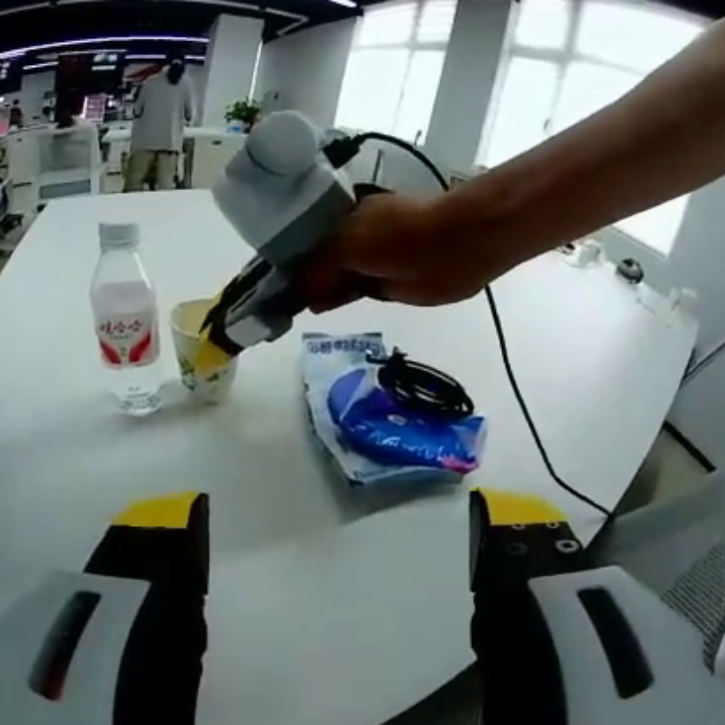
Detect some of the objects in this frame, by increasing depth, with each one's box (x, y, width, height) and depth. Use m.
- coiled black cable: [324, 131, 289, 390], 0.206 m
- clear plastic water bottle: [90, 223, 71, 194], 0.245 m
- blue plastic snack bag: [301, 333, 185, 153], 0.318 m
- paper cup: [170, 300, 68, 104], 0.325 m
- coiled black cable: [369, 349, 106, 69], 0.410 m
- white office chair: [35, 126, 68, 80], 1.861 m
- computer monitor: [55, 51, 69, 45], 2.004 m
- green potted plant: [225, 99, 37, 34], 3.284 m

